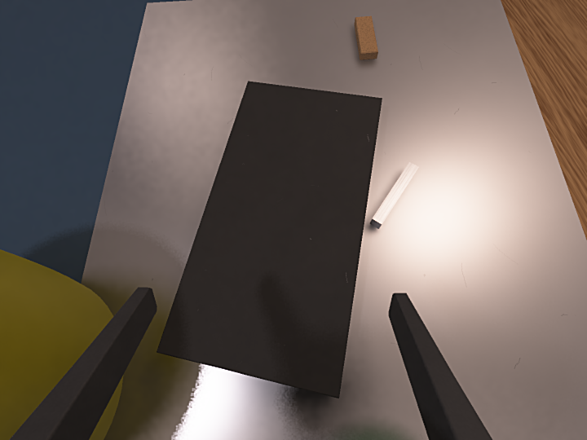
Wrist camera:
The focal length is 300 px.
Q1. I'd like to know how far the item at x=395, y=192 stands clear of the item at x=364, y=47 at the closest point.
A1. roughly 13 cm

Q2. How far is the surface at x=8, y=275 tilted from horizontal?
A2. roughly 89°

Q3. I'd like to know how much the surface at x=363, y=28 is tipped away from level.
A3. roughly 0°

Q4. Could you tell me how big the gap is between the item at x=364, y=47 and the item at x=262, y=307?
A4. roughly 7 cm

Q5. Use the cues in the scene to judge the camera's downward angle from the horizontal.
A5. roughly 69°

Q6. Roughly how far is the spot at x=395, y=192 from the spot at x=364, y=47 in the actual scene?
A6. roughly 17 cm

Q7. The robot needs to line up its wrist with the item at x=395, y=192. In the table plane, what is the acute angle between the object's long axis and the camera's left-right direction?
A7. roughly 55°

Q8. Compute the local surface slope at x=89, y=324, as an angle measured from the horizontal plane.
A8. roughly 84°

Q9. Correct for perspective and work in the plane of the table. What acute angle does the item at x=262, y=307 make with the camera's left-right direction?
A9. roughly 78°

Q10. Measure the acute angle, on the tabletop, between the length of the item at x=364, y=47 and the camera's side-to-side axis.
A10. roughly 88°

